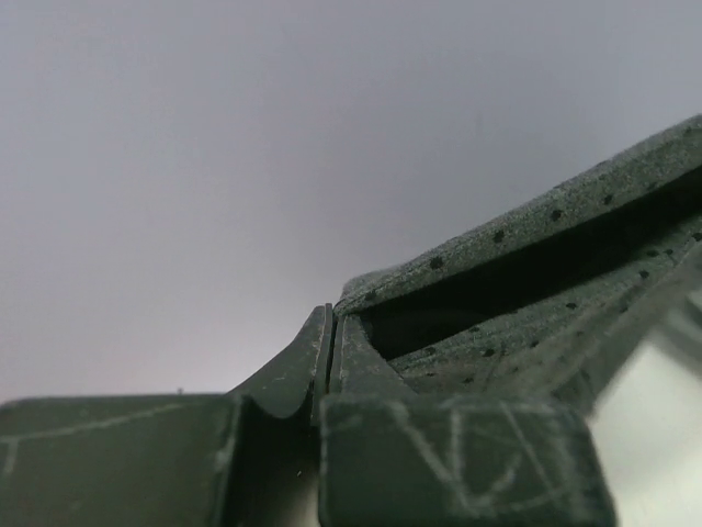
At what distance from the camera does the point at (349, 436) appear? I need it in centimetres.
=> That's 3.3 cm.
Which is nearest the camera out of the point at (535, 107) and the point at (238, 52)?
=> The point at (238, 52).
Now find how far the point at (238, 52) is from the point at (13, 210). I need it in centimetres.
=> It comes to 20.1 cm.
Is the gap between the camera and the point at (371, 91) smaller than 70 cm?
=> yep
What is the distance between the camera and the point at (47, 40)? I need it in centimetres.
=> Its depth is about 27.5 cm.
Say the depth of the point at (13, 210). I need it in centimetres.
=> 31.1 cm from the camera.
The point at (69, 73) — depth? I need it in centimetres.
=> The point at (69, 73) sits about 28.6 cm away.
